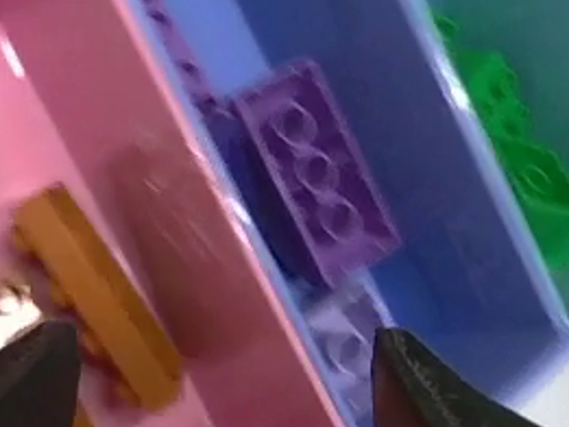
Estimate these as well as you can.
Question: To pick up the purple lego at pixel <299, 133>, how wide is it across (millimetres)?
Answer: About 29 millimetres.

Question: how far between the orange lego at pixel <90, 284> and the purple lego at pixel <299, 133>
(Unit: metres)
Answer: About 0.079 metres.

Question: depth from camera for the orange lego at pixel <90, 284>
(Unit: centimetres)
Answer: About 22.9 centimetres.

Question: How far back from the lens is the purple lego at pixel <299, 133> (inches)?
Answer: About 10.2 inches.

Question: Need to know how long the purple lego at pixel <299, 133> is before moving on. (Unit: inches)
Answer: About 2.5 inches.

